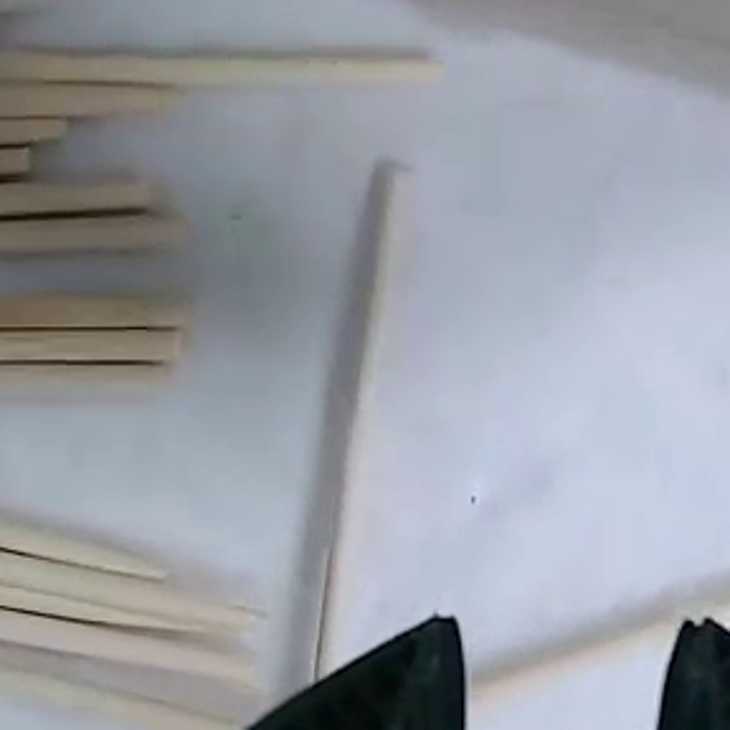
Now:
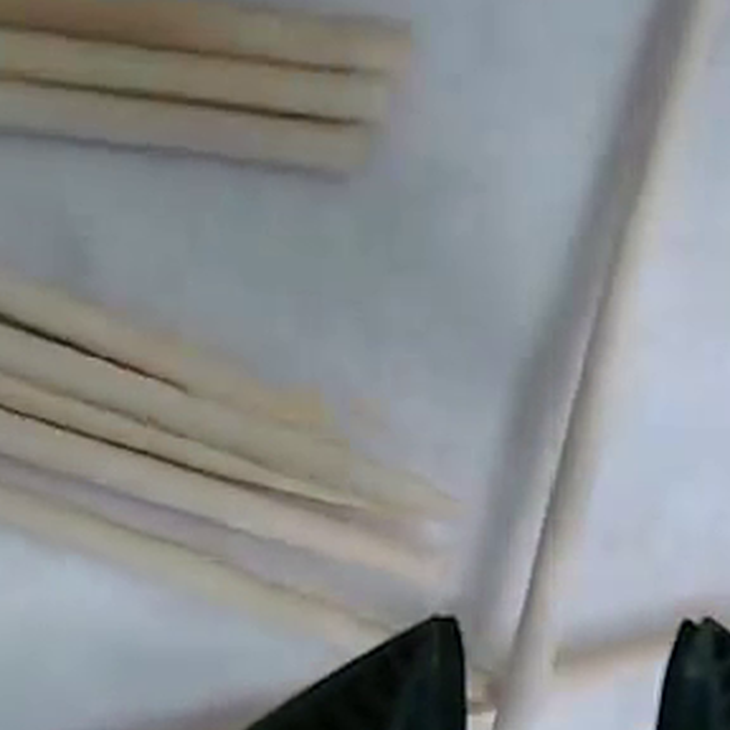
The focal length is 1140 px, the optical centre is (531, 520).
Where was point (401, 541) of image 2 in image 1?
[225, 652]
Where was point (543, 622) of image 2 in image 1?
hidden
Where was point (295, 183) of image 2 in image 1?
[118, 409]
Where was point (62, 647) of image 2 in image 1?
out of view
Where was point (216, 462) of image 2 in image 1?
[81, 612]
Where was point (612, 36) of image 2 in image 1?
[328, 284]
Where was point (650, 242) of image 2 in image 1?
[376, 416]
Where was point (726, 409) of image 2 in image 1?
[449, 524]
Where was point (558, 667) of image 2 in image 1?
out of view
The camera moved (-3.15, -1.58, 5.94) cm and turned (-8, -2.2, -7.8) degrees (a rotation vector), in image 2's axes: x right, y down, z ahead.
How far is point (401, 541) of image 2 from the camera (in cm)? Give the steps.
Match in image 1: (225, 652)
Lens distortion: small
Without the rotation = (225, 652) rotated by (8, 2.2, 7.8) degrees = (268, 453)
Parallax in x = 268 − 401 = -133 px
Pixels from centre = 268 − 531 = -263 px
Depth = (focal length × move right − pixels from centre × move ahead) ÷ parallax = (1140 × (-3.15) − (-263) × 5.94) ÷ (-133) = (-3591 − (-1562.22)) ÷ (-133) = -2028.78 ÷ (-133) = 15.3 cm
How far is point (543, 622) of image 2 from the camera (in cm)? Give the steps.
Match in image 1: hidden, so can't triangulate
Estimated depth ≈ 16.0 cm
